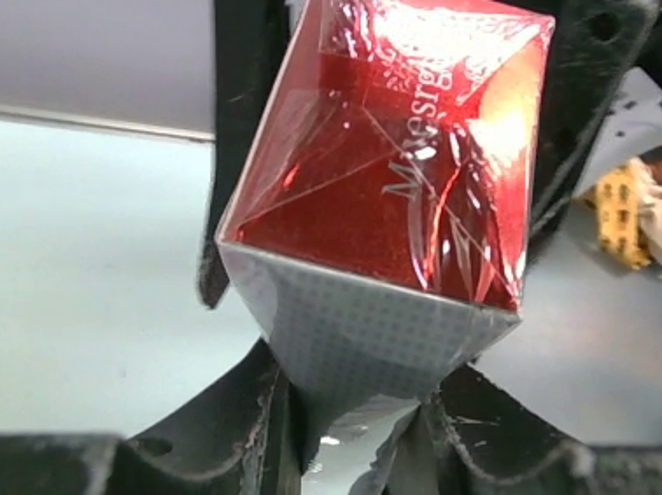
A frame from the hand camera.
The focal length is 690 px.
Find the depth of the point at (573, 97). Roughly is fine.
19 centimeters from the camera.
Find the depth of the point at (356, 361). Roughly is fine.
10 centimeters from the camera.
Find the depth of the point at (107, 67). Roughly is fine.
71 centimeters from the camera.
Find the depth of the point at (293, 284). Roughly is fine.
9 centimeters from the camera.
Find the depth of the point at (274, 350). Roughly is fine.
10 centimeters from the camera.
